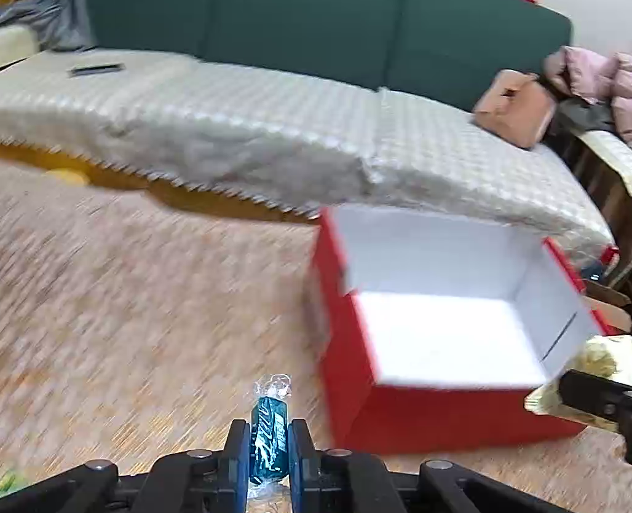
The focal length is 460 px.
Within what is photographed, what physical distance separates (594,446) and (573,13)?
163.2 cm

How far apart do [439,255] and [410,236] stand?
48 millimetres

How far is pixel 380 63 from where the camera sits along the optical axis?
4.766 ft

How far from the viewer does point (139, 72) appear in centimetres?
124.1

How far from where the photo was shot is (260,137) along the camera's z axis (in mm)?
1018

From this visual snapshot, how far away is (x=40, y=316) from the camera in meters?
0.399

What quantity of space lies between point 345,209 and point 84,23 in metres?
1.513

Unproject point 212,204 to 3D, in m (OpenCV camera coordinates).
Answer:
(-0.255, -0.134, 1.127)

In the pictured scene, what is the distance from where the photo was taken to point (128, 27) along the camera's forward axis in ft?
4.733

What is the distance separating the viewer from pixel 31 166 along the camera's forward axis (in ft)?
3.657

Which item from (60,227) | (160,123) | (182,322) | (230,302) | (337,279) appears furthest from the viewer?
(160,123)

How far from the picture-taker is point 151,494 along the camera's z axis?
7.2 cm

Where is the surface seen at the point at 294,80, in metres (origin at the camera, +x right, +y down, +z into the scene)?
(-0.056, -0.552, 1.369)

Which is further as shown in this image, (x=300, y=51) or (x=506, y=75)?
(x=300, y=51)

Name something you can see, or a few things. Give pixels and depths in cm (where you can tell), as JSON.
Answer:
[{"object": "bag", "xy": [605, 367]}, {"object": "teal wrapped candy", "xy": [270, 441], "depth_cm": 12.5}]

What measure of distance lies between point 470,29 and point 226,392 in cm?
146.4

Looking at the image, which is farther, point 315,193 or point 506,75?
point 506,75

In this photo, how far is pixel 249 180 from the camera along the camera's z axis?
107.9 cm
